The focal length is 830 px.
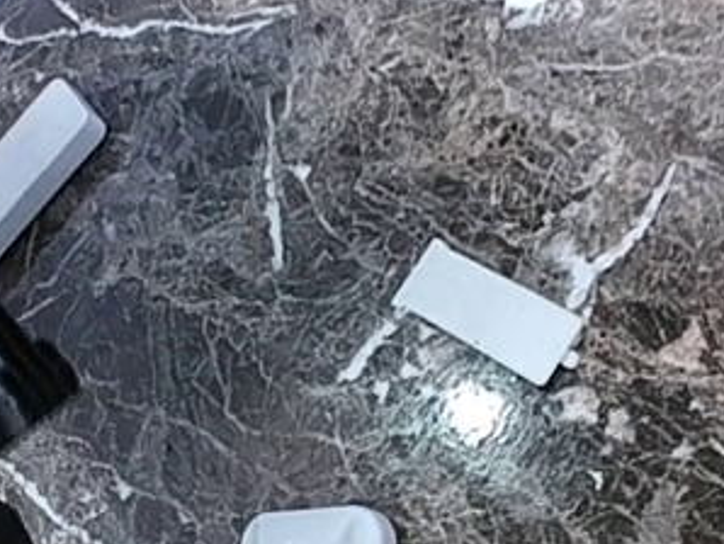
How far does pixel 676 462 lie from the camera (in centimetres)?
21.3

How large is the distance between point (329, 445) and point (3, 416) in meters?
0.150

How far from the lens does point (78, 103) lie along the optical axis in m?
0.389

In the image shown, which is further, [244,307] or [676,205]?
[244,307]

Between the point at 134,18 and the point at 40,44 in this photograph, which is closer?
the point at 134,18

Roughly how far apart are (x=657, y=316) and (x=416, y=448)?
83 millimetres

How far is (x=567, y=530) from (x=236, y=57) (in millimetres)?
254

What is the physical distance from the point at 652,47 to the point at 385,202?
110 millimetres

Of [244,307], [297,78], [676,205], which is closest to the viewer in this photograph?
[676,205]

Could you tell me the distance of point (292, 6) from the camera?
0.367 metres

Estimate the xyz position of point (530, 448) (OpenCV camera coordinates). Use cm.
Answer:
(4.9, 5.1, 23.5)

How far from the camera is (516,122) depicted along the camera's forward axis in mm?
285

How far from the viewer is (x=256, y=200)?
32.5cm

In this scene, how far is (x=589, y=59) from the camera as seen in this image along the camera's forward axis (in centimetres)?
28.2

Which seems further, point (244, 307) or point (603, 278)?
point (244, 307)

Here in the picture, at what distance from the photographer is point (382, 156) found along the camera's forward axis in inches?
12.06

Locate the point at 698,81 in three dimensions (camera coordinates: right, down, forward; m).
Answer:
(0.112, -0.064, 0.258)

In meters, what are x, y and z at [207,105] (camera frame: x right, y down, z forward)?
(-0.069, -0.075, 0.365)

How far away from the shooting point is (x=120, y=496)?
0.967 ft

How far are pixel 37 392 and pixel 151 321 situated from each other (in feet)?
0.629

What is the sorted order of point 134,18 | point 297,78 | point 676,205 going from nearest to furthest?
1. point 676,205
2. point 297,78
3. point 134,18

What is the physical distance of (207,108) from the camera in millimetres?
364

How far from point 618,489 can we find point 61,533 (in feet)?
0.689
